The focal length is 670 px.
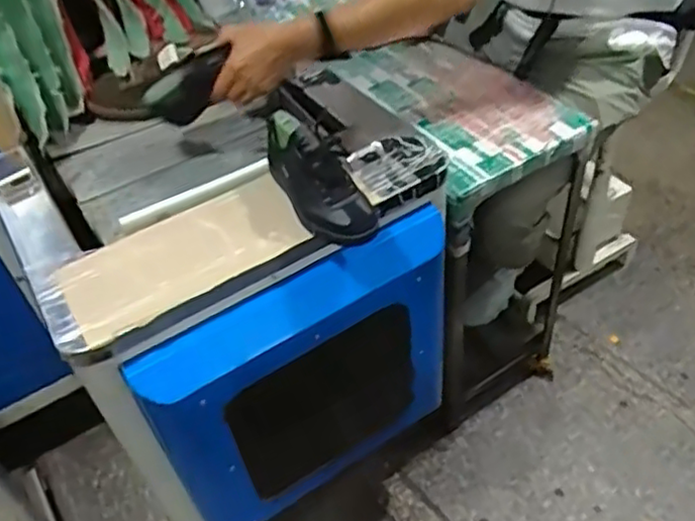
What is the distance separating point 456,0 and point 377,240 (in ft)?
1.186

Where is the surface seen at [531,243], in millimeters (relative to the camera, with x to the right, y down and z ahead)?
(351, -32, 1277)

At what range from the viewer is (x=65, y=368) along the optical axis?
4.443ft

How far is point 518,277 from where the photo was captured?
1576 millimetres

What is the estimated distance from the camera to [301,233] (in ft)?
2.886

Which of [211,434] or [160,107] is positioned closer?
[211,434]

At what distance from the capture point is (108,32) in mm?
1159

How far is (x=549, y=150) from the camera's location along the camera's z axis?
1085 mm

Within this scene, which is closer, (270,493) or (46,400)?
(270,493)

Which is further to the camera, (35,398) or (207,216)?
(35,398)

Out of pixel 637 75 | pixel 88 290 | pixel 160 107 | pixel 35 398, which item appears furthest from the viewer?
pixel 35 398

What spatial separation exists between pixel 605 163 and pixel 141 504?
47.81 inches

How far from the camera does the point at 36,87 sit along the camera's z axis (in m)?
1.016

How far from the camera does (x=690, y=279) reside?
1.676 metres

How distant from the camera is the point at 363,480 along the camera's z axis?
4.659ft

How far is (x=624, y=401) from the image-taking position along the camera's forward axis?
1508 millimetres

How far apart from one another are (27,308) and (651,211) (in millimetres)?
1612

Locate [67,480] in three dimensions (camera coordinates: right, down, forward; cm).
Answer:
(-61.6, 48.3, 147.3)

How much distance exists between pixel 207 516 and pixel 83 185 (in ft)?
1.829

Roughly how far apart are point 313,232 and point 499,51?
714 millimetres

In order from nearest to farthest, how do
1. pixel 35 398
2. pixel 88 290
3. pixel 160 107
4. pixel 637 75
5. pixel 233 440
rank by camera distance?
pixel 88 290 < pixel 233 440 < pixel 160 107 < pixel 637 75 < pixel 35 398

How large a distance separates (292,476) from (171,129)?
0.595 m

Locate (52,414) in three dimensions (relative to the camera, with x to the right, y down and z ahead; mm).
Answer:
(-637, 332, 1445)
